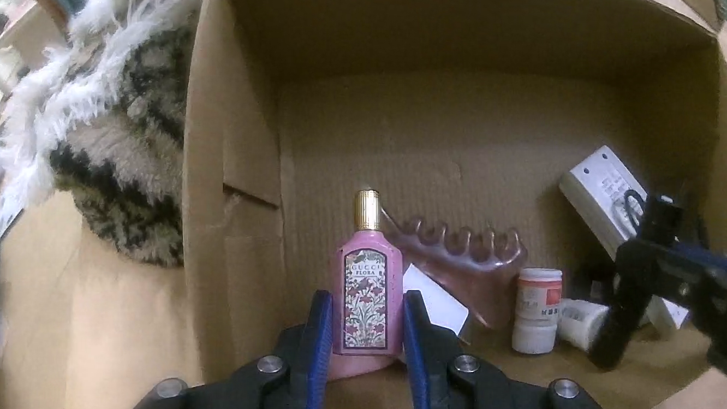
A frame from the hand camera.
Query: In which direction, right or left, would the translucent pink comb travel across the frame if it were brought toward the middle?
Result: left
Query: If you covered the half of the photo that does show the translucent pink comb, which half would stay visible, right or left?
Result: left
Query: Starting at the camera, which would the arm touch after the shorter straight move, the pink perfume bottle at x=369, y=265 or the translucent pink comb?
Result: the pink perfume bottle
